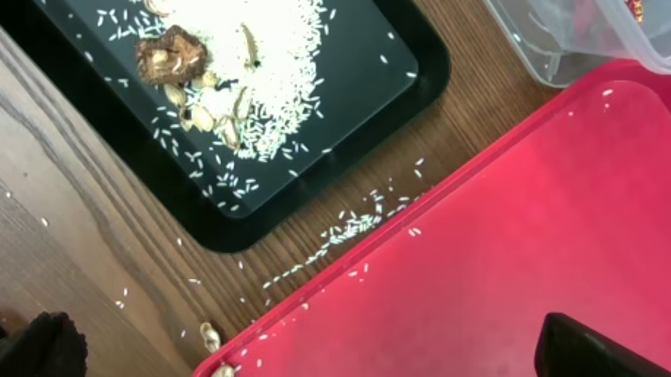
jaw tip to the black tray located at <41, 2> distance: 303 millimeters
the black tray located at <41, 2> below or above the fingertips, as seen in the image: above
